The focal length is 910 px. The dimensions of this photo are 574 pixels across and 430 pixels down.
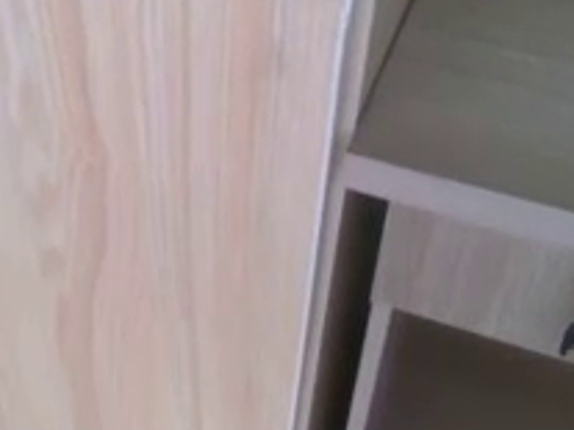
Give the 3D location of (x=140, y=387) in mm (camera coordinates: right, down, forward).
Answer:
(-123, 145, 735)

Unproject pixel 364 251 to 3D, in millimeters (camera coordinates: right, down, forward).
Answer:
(52, 27, 625)

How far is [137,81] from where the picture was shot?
503mm

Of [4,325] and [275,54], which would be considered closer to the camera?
[275,54]

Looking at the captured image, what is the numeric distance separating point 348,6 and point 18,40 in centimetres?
19.8

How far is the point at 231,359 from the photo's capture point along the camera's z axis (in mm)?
668

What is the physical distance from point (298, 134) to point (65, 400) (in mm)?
423

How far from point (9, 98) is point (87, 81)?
0.06 m

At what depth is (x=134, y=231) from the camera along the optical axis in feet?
1.95

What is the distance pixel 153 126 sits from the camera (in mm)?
523

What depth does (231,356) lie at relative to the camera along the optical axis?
66.5 centimetres

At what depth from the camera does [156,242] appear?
598mm

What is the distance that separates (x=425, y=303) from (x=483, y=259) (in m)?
0.06

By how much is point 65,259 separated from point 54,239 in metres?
0.02

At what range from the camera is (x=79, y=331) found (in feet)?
2.31

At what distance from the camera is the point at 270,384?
2.211ft

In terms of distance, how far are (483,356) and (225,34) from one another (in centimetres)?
68.1

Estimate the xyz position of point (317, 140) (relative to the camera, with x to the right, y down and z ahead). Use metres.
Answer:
(0.016, -0.039, 0.496)

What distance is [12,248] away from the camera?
65.3 cm
